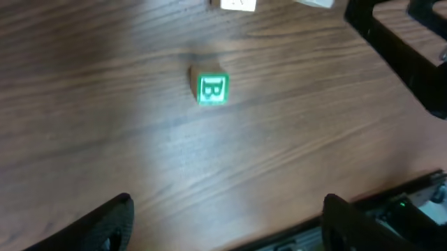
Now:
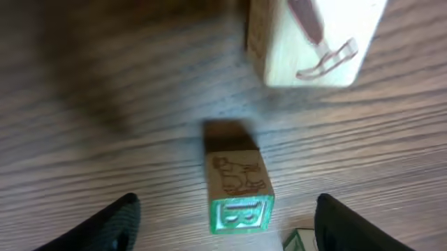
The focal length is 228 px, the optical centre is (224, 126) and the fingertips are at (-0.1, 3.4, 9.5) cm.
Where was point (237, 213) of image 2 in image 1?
[211, 88]
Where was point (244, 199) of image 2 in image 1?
[214, 77]
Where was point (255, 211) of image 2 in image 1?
[220, 88]
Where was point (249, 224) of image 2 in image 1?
[218, 98]
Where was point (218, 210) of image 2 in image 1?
[202, 85]
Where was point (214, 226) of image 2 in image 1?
[199, 98]
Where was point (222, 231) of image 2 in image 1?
[203, 103]
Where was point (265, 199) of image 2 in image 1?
[224, 79]
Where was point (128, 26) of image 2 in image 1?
out of view
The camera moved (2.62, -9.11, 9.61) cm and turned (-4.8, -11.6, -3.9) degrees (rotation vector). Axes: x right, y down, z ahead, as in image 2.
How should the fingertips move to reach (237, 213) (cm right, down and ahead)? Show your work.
Same point in image 1: (211, 88)
Lens distortion: small
With the camera's turn undone = (211, 88) rotated by (4.8, 11.6, 3.9) degrees = (261, 68)
Shift in y = 68 - 213 = -145 px
Pixels from centre = 68 - 126 = -58 px
Depth = (focal length * move down - pixels from centre * move ahead) / shift = (228 * (-9.11) - (-58) * 9.61) / (-145) = (-2077.08 - (-557.38)) / (-145) = -1519.7 / (-145) = 10.5 cm
Right of the camera = (x - centre x) * depth / focal length = (237 - 224) * 10.5 / 228 = 0.6 cm
Down from the camera = (y - centre y) * depth / focal length = (213 - 126) * 10.5 / 228 = 4.0 cm
Offset = (right, down, depth) - fingertips = (0.6, 4.0, 10.5) - (-0.1, 3.4, 9.5) = (0.7, 0.6, 1.0) cm
Would closing now pinch that exact spot? maybe
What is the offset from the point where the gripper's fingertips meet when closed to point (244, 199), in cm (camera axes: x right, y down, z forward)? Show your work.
Same point in image 1: (214, 77)
Lens distortion: small
With the camera's turn undone = (214, 77) rotated by (4.8, 11.6, 3.9) degrees = (265, 57)
Shift in y = 57 - 199 = -142 px
Pixels from centre = 57 - 126 = -69 px
Depth = (focal length * move down - pixels from centre * move ahead) / shift = (228 * (-9.11) - (-69) * 9.61) / (-142) = (-2077.08 - (-663.09)) / (-142) = -1413.99 / (-142) = 10.0 cm
Right of the camera = (x - centre x) * depth / focal length = (244 - 224) * 10.0 / 228 = 0.9 cm
Down from the camera = (y - centre y) * depth / focal length = (199 - 126) * 10.0 / 228 = 3.2 cm
Offset = (right, down, depth) - fingertips = (0.9, 3.2, 10.0) - (-0.1, 3.4, 9.5) = (1.0, -0.2, 0.5) cm
Would closing now pinch that exact spot? yes
